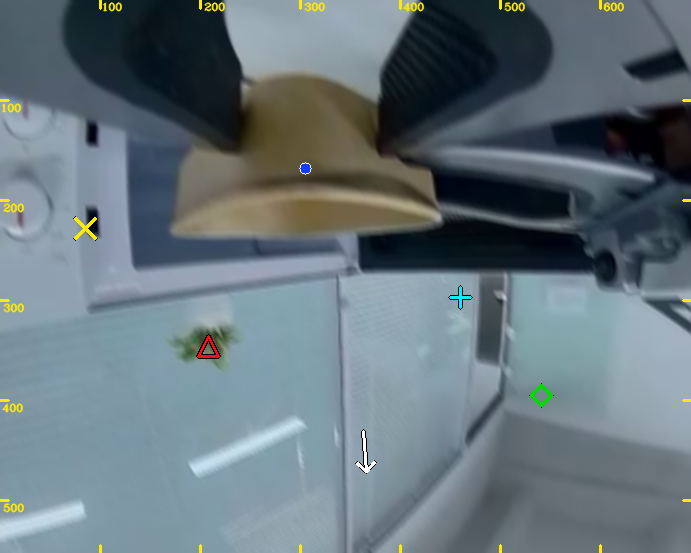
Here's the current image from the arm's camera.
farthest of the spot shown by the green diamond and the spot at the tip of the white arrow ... The spot shown by the green diamond
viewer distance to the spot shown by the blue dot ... 10.5 centimetres
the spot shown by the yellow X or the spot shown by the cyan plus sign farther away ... The spot shown by the cyan plus sign
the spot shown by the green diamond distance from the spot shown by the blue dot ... 287.0 centimetres
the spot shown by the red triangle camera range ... 31.3 centimetres
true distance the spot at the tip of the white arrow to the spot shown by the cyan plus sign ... 95.2 centimetres
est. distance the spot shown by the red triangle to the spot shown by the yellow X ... 18.1 centimetres
